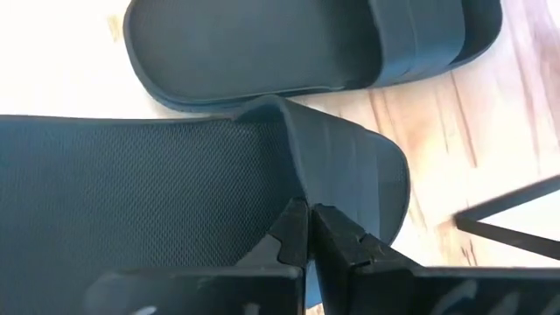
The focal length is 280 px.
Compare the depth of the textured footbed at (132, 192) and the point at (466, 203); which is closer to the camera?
The textured footbed at (132, 192)
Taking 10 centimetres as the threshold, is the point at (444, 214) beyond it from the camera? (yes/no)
Yes
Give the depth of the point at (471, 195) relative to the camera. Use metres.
0.220 metres
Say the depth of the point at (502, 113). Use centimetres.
22.5 centimetres
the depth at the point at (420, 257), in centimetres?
21.2 centimetres
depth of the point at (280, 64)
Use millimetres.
174 millimetres
